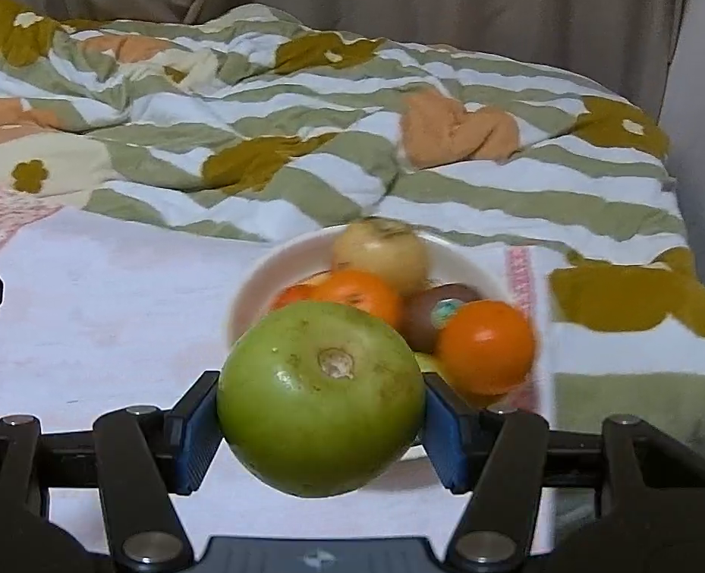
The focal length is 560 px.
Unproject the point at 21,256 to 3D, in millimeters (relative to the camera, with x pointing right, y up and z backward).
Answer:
(-292, 23, -441)

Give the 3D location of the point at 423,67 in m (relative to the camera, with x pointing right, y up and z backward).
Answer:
(0.151, 0.451, -1.108)

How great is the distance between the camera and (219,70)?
1093 mm

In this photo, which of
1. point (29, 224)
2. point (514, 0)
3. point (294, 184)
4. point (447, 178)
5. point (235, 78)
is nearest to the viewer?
point (29, 224)

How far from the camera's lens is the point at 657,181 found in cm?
83.2

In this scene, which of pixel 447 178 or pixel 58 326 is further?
pixel 447 178

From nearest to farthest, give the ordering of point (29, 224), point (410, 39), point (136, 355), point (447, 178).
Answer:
point (136, 355), point (29, 224), point (447, 178), point (410, 39)

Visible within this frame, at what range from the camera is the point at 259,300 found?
0.392 meters

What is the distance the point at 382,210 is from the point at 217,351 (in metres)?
0.479

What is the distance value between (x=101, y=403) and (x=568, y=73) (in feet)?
4.037

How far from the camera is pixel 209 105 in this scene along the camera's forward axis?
100.9 cm

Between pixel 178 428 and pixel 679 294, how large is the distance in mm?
580

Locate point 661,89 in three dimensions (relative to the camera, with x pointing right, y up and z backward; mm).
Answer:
(764, 463, -1177)

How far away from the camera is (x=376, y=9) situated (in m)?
1.342

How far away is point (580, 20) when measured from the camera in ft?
4.116

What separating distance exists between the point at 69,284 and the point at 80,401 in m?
0.122

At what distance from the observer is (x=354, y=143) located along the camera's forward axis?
84.2cm

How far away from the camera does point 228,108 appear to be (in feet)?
3.261

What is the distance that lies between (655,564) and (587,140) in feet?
3.340

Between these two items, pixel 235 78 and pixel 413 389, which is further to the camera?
pixel 235 78

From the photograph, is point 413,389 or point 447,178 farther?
point 447,178

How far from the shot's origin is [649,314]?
1.726ft

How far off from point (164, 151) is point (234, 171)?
5.45 inches
